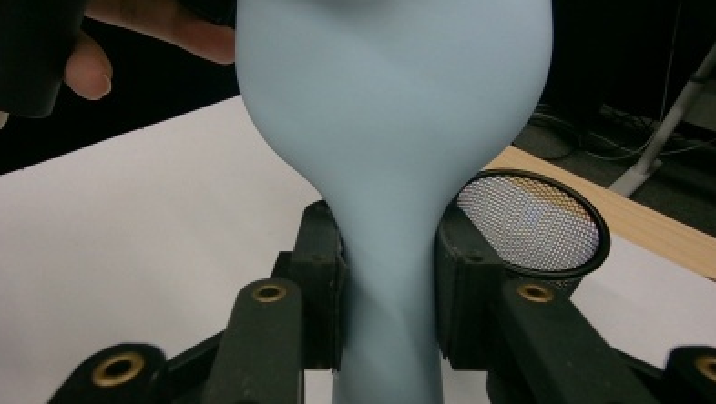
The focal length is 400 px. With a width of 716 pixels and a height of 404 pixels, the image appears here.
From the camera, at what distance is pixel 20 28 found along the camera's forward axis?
138 millimetres

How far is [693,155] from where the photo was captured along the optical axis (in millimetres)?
1660

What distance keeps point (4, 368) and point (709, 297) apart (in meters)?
0.51

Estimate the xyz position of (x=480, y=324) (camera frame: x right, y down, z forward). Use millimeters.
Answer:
(23, 23, 75)

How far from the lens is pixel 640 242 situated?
0.39 m

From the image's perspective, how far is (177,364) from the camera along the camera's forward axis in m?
0.06

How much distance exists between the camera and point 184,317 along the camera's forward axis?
28.2 centimetres

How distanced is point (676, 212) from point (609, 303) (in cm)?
142.1

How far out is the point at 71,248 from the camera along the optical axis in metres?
0.33

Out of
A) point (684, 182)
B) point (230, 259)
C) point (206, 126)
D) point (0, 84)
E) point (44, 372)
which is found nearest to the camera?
point (0, 84)

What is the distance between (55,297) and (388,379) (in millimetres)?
317

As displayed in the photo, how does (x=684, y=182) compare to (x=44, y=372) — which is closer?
(x=44, y=372)

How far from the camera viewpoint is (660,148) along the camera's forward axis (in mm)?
1409

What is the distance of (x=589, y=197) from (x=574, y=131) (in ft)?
4.72

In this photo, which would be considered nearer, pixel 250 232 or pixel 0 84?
pixel 0 84

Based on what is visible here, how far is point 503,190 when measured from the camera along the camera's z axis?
26.6 cm

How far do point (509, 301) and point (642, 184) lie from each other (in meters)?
1.73

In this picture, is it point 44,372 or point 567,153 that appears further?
point 567,153

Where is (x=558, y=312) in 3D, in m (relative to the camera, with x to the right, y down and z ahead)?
(0.032, 0.018, 0.065)

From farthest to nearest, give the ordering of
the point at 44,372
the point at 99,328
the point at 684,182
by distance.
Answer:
the point at 684,182 > the point at 99,328 > the point at 44,372

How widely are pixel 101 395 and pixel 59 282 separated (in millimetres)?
322

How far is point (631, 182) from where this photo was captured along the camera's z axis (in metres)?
1.45

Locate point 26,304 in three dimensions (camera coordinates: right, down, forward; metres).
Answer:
(-0.246, 0.077, 0.284)
